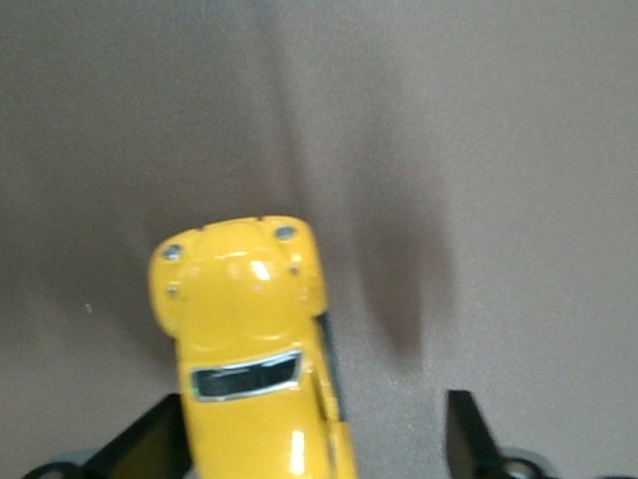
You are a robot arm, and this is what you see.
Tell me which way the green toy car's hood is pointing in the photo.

The car is yellow, not green; its hood points up.

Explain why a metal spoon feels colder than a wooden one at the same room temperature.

Metal conducts heat away from your hand faster than wood does.

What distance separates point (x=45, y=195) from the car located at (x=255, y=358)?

Looks like 8.0 cm.

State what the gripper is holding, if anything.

The gripper's jaws are open and it isn't gripping anything.

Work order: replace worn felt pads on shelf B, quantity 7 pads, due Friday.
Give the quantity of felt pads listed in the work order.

7 pads

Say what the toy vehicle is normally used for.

It is normally used for play or as a collectible.

